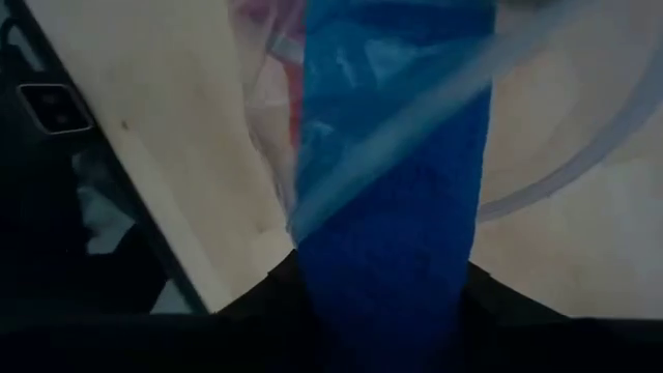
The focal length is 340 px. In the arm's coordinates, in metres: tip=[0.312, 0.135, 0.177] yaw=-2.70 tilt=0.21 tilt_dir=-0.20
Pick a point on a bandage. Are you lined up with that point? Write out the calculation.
Bandage: pixel (399, 207)
Where the gripper would land: (368, 245)
Error right in the picture ≈ 0.009 m
Error up in the picture ≈ 0.023 m
Picture right, in the arm's axes = (cos(yaw), sin(yaw)) = (cos(-2.70), sin(-2.70)) = (-0.904, -0.427)
Picture up, in the arm's axes = (-sin(yaw), cos(yaw)) = (0.427, -0.904)
Move = error right * picture right + error up * picture up = 0.009 * (-0.904, -0.427) + 0.023 * (0.427, -0.904) = (0.002, -0.025) m
Goal = tip + move = (0.312, 0.135) + (0.002, -0.025) = (0.314, 0.110) m
Length of the move = sqrt(0.002^2 + (-0.025)^2) = 0.025 m
Lined up (within 0.02 m)? 0.025 >= 0.02, so no
